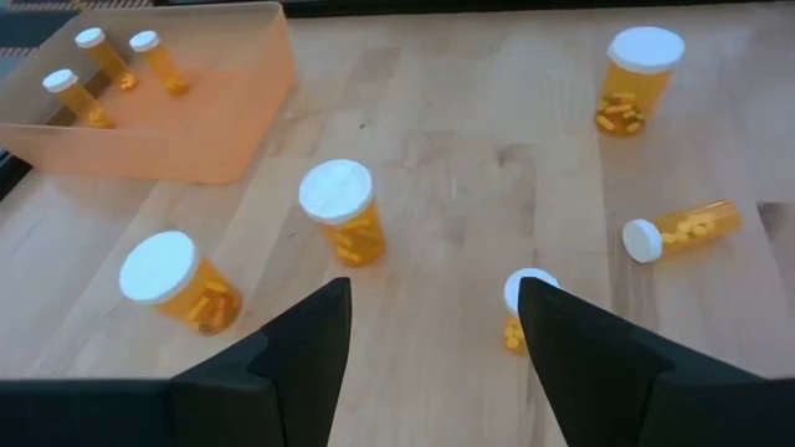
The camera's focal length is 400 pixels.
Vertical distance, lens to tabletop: 24cm
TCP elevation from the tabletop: 14cm
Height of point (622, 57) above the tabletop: 6cm
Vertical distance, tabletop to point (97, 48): 5cm
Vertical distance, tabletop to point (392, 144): 0cm
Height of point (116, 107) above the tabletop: 0cm
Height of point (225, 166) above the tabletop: 2cm
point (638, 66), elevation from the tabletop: 6cm
